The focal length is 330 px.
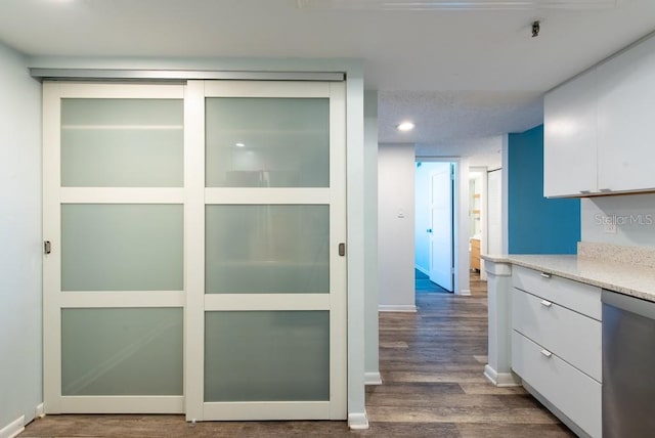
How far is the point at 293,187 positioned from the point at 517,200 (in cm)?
318

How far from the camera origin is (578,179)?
228 centimetres

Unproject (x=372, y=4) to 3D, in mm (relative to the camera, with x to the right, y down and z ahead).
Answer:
(205, -986, 1497)

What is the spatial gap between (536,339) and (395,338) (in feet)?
5.09

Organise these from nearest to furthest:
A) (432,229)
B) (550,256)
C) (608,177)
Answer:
(608,177) → (550,256) → (432,229)

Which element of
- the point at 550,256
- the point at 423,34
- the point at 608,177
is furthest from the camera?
the point at 550,256

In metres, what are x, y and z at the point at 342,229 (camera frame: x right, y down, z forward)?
(0.09, 0.07, 2.07)

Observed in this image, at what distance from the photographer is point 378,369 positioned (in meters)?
2.54

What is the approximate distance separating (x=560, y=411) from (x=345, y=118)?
2.25 metres

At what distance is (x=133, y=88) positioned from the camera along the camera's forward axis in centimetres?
208

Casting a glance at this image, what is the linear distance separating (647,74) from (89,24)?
2979mm

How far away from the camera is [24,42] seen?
1.83 m

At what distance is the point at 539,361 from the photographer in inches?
83.7

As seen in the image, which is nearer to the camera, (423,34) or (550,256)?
(423,34)

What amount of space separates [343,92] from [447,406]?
2.20m

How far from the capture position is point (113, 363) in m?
2.10

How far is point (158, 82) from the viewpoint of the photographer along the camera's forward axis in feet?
6.83

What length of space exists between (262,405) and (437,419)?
1115mm

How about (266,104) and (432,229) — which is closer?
(266,104)

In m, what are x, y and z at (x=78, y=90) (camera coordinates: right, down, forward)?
(-1.59, -0.82, 2.08)

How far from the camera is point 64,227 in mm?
2088

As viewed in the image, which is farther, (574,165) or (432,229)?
(432,229)

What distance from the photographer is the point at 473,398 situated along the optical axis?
2312 mm
